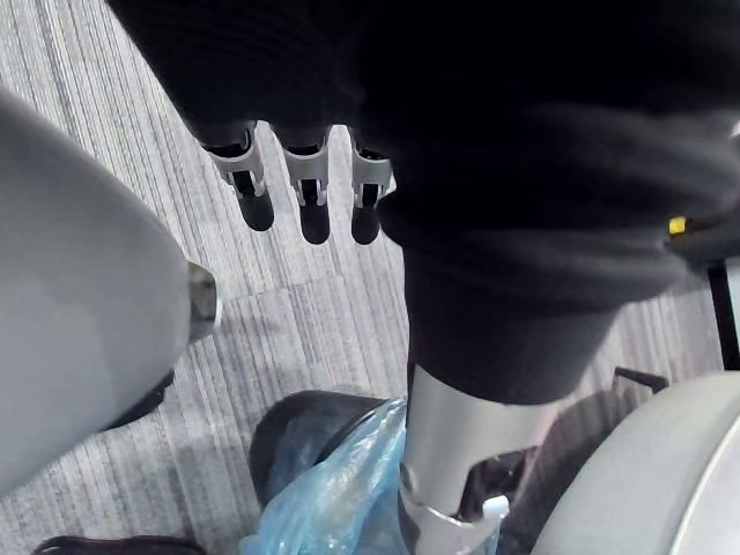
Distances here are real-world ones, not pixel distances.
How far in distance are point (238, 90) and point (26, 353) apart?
0.141 meters

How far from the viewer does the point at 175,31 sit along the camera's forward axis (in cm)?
6.1

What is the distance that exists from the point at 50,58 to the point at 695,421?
94.9cm

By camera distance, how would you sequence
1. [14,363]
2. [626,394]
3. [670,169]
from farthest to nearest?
1. [626,394]
2. [14,363]
3. [670,169]

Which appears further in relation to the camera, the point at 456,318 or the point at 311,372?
the point at 311,372

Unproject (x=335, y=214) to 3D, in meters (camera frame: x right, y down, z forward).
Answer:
(-0.068, -0.118, 0.549)

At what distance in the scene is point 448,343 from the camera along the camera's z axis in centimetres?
7.1

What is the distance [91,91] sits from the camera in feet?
1.363

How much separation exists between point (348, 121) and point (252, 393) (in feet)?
1.519

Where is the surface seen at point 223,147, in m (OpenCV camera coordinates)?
(-0.051, -0.047, 0.115)

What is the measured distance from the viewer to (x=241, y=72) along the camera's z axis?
0.070 meters

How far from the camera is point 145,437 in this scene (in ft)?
1.360

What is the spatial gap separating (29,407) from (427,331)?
17.3cm

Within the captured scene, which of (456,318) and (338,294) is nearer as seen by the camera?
(456,318)

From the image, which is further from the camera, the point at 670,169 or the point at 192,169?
the point at 192,169

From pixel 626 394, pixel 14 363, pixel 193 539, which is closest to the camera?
pixel 14 363

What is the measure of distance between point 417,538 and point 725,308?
1.651 metres

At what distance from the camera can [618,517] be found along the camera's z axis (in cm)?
43.3

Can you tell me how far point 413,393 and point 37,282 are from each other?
154mm

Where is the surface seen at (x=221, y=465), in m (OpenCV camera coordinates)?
(-0.202, 0.226, 0.450)

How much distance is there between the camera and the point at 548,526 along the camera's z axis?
0.495 m

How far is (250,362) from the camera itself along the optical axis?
1.561ft

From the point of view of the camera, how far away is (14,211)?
0.427 feet
